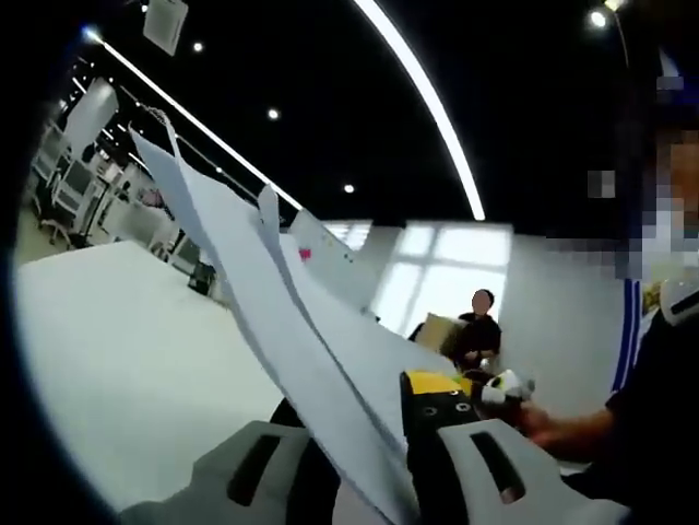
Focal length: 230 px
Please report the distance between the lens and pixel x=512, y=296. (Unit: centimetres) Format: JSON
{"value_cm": 226.1}
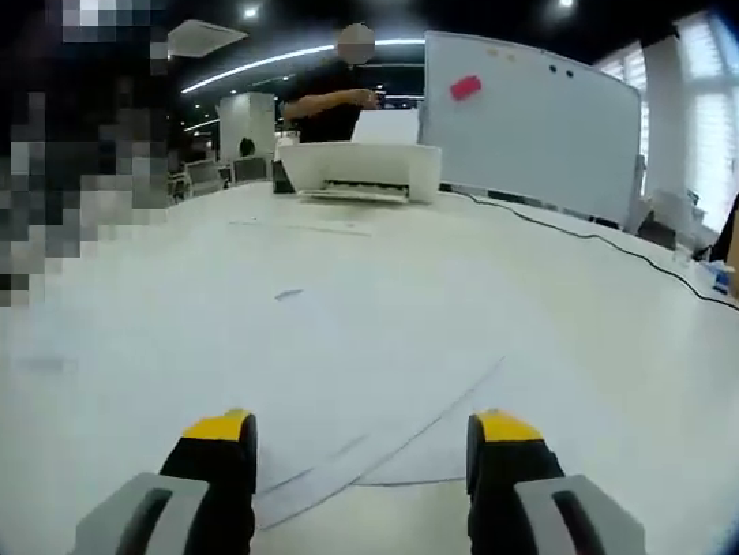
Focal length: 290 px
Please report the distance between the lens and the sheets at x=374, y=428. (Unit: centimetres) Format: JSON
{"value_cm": 13.1}
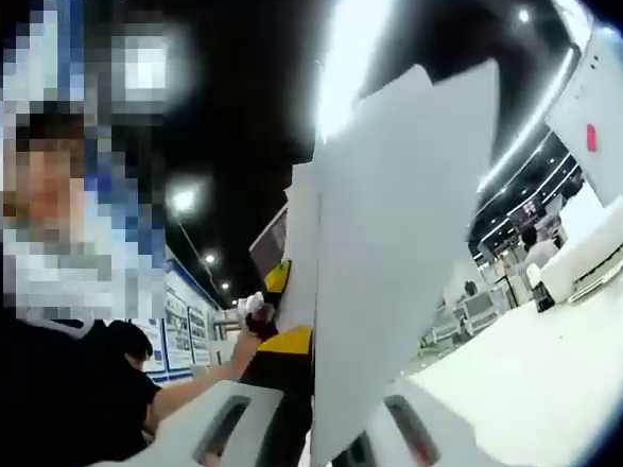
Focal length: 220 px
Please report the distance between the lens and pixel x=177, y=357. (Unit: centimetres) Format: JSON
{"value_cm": 217.1}
